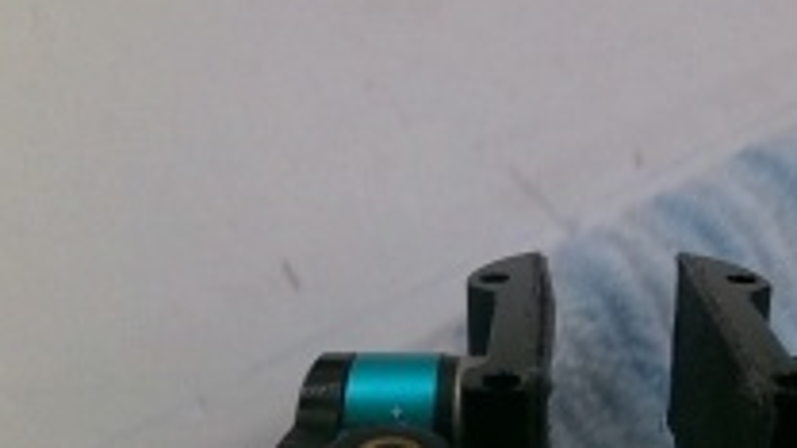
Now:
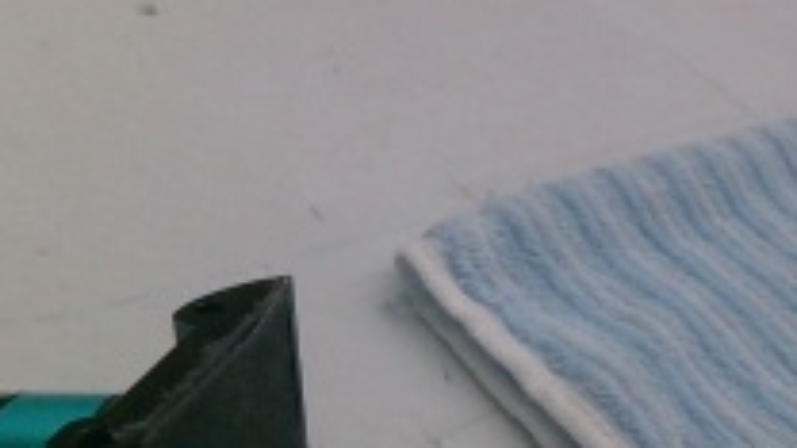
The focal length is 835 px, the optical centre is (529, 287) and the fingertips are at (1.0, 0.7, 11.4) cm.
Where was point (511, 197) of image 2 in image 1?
[605, 232]
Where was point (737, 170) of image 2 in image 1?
out of view
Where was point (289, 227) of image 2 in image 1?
[246, 313]
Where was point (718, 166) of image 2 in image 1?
out of view
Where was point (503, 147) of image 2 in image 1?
[596, 99]
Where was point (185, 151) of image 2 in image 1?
[89, 181]
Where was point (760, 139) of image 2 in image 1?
out of view
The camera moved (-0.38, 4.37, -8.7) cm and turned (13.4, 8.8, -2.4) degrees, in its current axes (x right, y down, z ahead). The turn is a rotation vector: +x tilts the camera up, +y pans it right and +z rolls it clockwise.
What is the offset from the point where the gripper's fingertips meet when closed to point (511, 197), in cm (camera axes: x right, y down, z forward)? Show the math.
Same point in image 1: (605, 232)
Lens distortion: small
With the camera's turn undone = (605, 232) rotated by (-13.4, -8.8, 2.4) degrees = (474, 430)
Shift in y = 430 - 197 = 233 px
Pixels from centre = 430 - 287 = 143 px
Depth = (focal length * move down - pixels from centre * move ahead) / shift = (835 * 4.37 - 143 * (-8.7)) / 233 = (3648.95 - (-1244.1)) / 233 = 4893.05 / 233 = 21.0 cm
Right of the camera = (x - centre x) * depth / focal length = (511 - 529) * 21.0 / 835 = -0.5 cm
Down from the camera = (y - centre y) * depth / focal length = (197 - 287) * 21.0 / 835 = -2.3 cm
From the fingertips = (right, down, depth) - fingertips = (-0.5, -2.3, 21.0) - (1.0, 0.7, 11.4) = (-1.5, -3.0, 9.6) cm
Between the fingers? no
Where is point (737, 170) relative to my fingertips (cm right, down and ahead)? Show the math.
Same point in image 1: out of view, so can't triangulate
Depth ~ 27.1 cm
Right of the camera = (x - centre x) * depth / focal length = (737 - 529) * 27.1 / 835 = 6.8 cm
Down from the camera = (y - centre y) * depth / focal length = (170 - 287) * 27.1 / 835 = -3.8 cm
From the fingertips = (right, down, depth) - fingertips = (6.8, -3.8, 27.1) - (1.0, 0.7, 11.4) = (5.8, -4.5, 15.7) cm
Between the fingers? no
